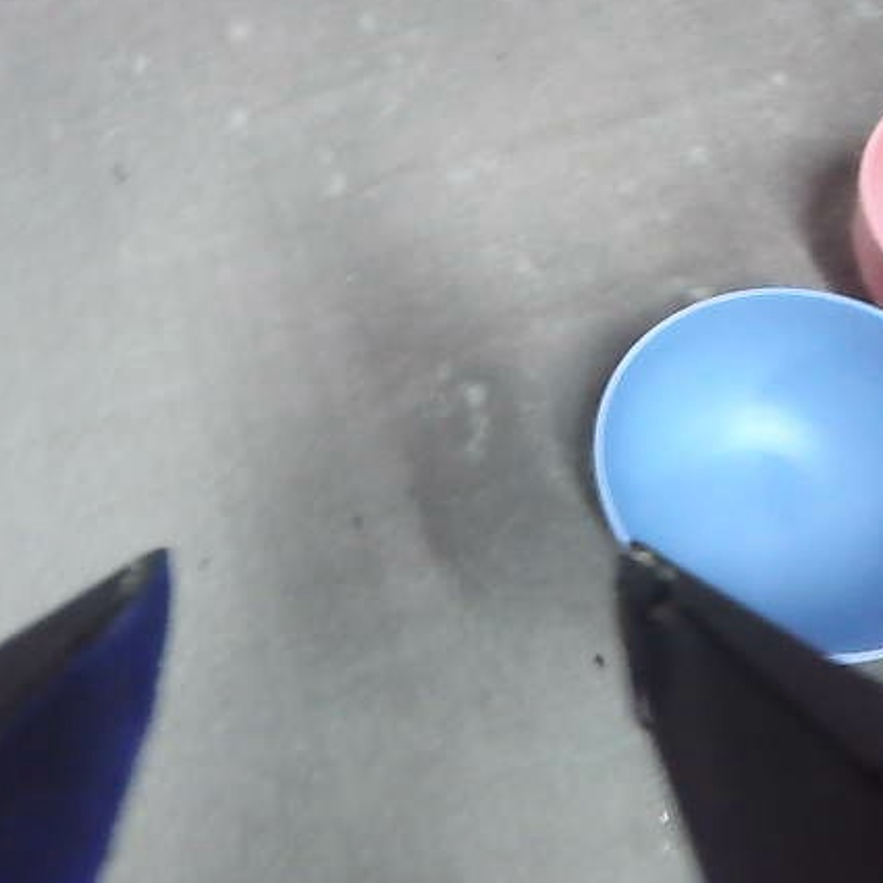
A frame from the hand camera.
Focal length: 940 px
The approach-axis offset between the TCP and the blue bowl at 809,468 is 26.3 cm.
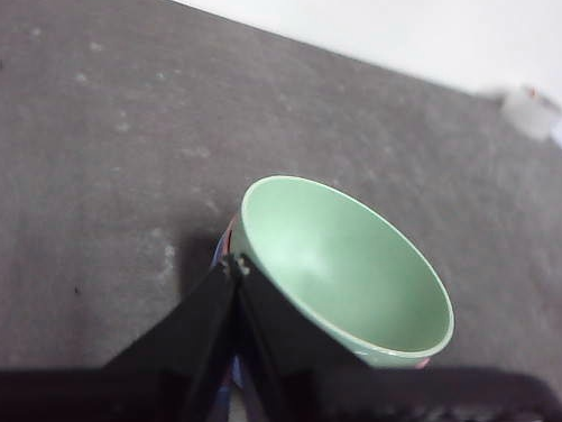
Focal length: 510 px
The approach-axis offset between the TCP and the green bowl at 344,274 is 22.2 cm.
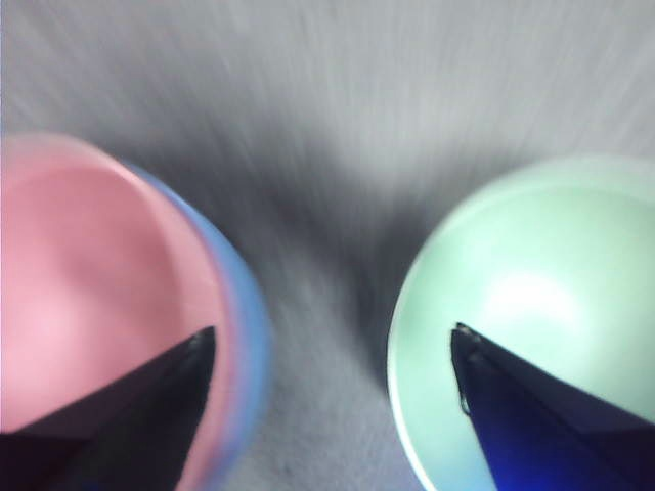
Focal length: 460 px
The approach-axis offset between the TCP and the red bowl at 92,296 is 9.7 cm.
